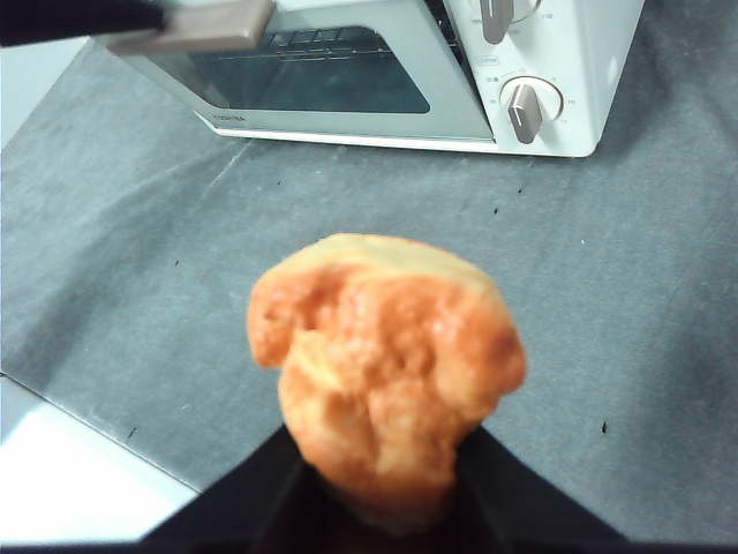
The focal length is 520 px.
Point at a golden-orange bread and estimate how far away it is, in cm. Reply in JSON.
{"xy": [386, 359], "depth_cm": 8.0}
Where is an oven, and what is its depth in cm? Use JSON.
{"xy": [554, 47], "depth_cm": 26.7}
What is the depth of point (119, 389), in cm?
44.1
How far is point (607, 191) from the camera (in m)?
0.34
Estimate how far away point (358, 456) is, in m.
0.08
